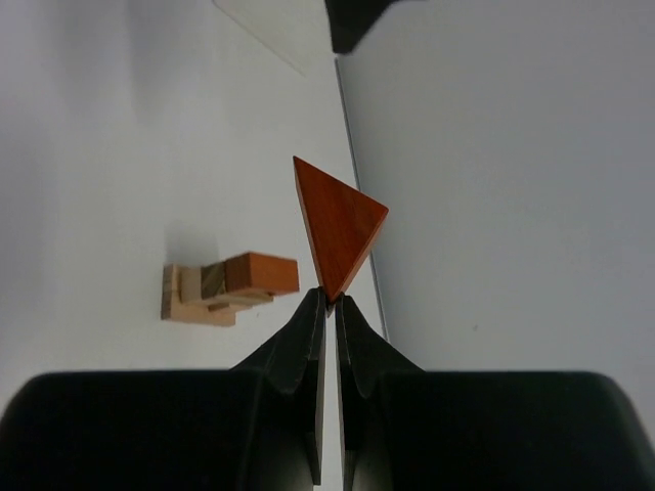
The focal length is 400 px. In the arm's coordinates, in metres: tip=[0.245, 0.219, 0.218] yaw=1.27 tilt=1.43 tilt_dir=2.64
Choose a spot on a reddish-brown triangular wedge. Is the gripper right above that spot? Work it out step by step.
Reddish-brown triangular wedge: at (336, 225)
Where the gripper would land: (45, 377)
Offset right in the picture: about -0.013 m (as if seen from straight overhead; perspective puts the point's pixel right of the landing spot)
Offset up in the picture: about 0.025 m
Picture right, in the arm's axes = (cos(yaw), sin(yaw)) = (cos(1.27), sin(1.27)) = (0.296, 0.955)
Picture up, in the arm's axes = (-sin(yaw), cos(yaw)) = (-0.955, 0.296)
Move = offset right * picture right + offset up * picture up = -0.013 * (0.296, 0.955) + 0.025 * (-0.955, 0.296) = (-0.028, -0.005) m
Goal = tip + move = (0.245, 0.219) + (-0.028, -0.005) = (0.217, 0.214) m
Distance to move = sqrt((-0.028)^2 + (-0.005)^2) = 0.028 m
Lined up (within 0.02 m)? 0.028 >= 0.02, so no
